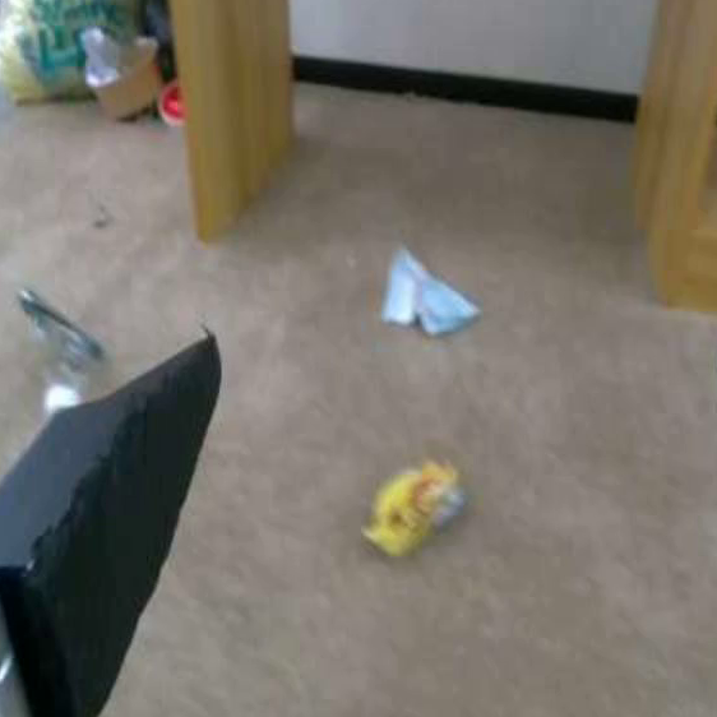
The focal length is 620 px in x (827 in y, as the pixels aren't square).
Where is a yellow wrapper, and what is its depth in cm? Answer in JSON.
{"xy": [415, 508], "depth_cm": 56.9}
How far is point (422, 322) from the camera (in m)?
0.792
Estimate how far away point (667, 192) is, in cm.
88.3
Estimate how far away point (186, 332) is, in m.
0.779
